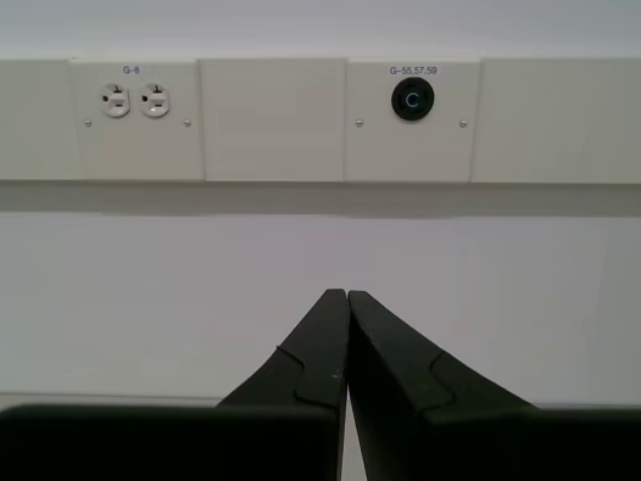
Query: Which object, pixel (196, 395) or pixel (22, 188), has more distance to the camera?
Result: pixel (196, 395)
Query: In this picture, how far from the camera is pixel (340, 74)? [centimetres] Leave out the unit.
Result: 43.3
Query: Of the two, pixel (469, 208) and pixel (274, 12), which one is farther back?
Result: pixel (469, 208)
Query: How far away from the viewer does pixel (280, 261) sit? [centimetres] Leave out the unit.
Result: 55.0
